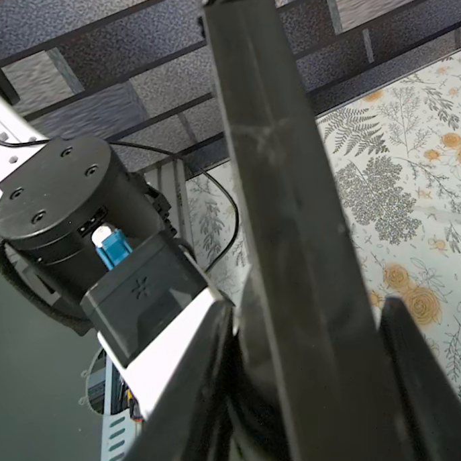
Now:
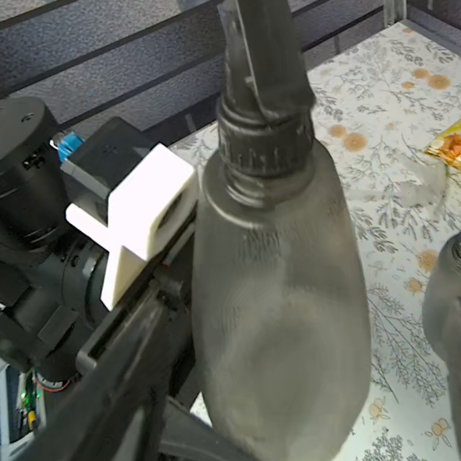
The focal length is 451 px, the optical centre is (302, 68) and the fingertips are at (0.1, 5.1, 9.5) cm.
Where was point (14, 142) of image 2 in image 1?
[74, 203]
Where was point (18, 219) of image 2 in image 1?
[77, 277]
